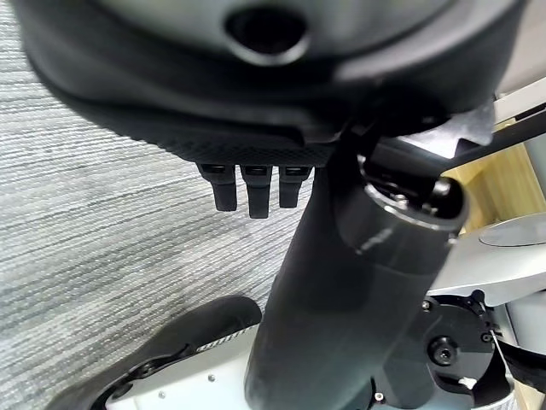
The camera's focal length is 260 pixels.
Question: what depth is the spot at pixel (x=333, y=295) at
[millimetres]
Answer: 70 mm

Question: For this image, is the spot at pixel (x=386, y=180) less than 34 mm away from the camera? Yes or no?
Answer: no

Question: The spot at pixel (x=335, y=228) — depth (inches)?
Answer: 2.6 in

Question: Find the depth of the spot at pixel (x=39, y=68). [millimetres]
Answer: 48 mm

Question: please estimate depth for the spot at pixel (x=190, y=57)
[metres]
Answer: 0.044 m

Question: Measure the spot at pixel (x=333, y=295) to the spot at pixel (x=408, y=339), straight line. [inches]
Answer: 3.3 in

